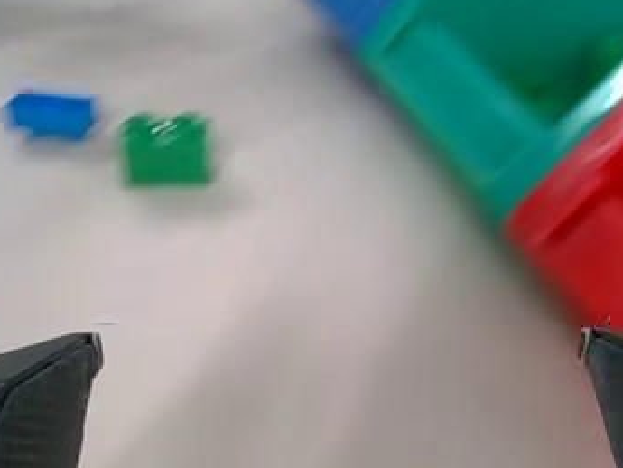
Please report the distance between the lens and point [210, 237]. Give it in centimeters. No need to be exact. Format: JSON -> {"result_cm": 25}
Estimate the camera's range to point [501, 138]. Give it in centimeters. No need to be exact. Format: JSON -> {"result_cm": 23}
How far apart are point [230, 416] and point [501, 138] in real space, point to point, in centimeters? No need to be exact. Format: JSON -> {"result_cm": 12}
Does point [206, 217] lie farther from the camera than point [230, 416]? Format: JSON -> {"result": true}
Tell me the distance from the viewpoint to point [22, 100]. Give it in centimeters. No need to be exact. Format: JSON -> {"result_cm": 27}
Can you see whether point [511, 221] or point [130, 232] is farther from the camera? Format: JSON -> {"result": "point [130, 232]"}
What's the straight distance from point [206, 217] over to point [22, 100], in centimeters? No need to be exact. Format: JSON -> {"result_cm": 9}
